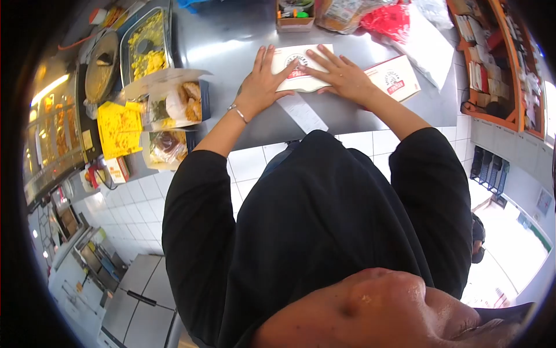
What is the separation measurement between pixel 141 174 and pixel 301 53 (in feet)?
2.335

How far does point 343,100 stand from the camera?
45.4cm

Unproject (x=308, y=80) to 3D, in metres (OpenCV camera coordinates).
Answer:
(0.023, -0.210, 0.366)

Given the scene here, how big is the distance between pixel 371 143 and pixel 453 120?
0.927 metres

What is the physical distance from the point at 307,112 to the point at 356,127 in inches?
5.88

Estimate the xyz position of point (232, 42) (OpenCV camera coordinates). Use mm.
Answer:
(-301, -596, 612)

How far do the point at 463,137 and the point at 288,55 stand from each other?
2.199 m

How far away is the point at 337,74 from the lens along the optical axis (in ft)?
1.127

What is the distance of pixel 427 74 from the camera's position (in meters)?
0.394

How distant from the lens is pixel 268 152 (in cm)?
130.5

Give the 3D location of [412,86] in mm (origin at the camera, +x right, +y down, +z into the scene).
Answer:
(319, -240, 375)

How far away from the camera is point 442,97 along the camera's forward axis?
46.0 cm

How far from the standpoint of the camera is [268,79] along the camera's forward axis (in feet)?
1.110

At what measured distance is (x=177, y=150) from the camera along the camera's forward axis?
42.5 cm

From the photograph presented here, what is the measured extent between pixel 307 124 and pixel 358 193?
0.983 ft

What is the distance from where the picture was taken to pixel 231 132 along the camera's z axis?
0.327m

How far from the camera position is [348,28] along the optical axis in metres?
0.340
